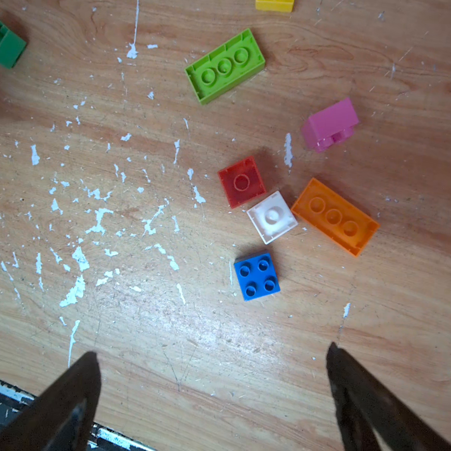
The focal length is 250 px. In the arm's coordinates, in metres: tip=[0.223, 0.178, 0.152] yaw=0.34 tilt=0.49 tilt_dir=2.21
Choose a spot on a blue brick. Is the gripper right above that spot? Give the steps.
Blue brick: pixel (255, 271)
Spot straight below the gripper: (237, 283)
Offset right in the image ≈ 0.015 m
Offset up in the image ≈ 0.010 m
Image right, in the arm's axes = (cos(yaw), sin(yaw)) = (cos(0.34), sin(0.34)) = (0.943, 0.333)
Image up, in the arm's axes = (-sin(yaw), cos(yaw)) = (-0.333, 0.943)
Move = offset right × image right + offset up × image up = 0.015 × (0.943, 0.333) + 0.010 × (-0.333, 0.943) = (0.011, 0.014) m
New position = tip + move = (0.223, 0.178) + (0.011, 0.014) = (0.234, 0.192) m
Distance to move = √(0.011² + 0.014²) = 0.018 m
Lined up (within 0.02 m)? 0.018 < 0.02, so yes
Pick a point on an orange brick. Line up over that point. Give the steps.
Orange brick: pixel (320, 205)
Spot straight below the gripper: (237, 283)
Offset right in the image ≈ 0.070 m
Offset up in the image ≈ 0.062 m
Image right, in the arm's axes = (cos(yaw), sin(yaw)) = (cos(0.34), sin(0.34)) = (0.943, 0.333)
Image up, in the arm's axes = (-sin(yaw), cos(yaw)) = (-0.333, 0.943)
Move = offset right × image right + offset up × image up = 0.070 × (0.943, 0.333) + 0.062 × (-0.333, 0.943) = (0.045, 0.082) m
New position = tip + move = (0.223, 0.178) + (0.045, 0.082) = (0.268, 0.260) m
Distance to move = √(0.045² + 0.082²) = 0.094 m
Lined up to begin with (within 0.02 m)? 0.094 ≥ 0.02, so no
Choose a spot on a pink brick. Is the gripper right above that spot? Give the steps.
Pink brick: pixel (328, 126)
Spot straight below the gripper: (237, 283)
Offset right in the image ≈ 0.069 m
Offset up in the image ≈ 0.117 m
Image right, in the arm's axes = (cos(yaw), sin(yaw)) = (cos(0.34), sin(0.34)) = (0.943, 0.333)
Image up, in the arm's axes = (-sin(yaw), cos(yaw)) = (-0.333, 0.943)
Move = offset right × image right + offset up × image up = 0.069 × (0.943, 0.333) + 0.117 × (-0.333, 0.943) = (0.026, 0.133) m
New position = tip + move = (0.223, 0.178) + (0.026, 0.133) = (0.249, 0.311) m
Distance to move = √(0.026² + 0.133²) = 0.136 m
Lined up (within 0.02 m)? 0.136 ≥ 0.02, so no
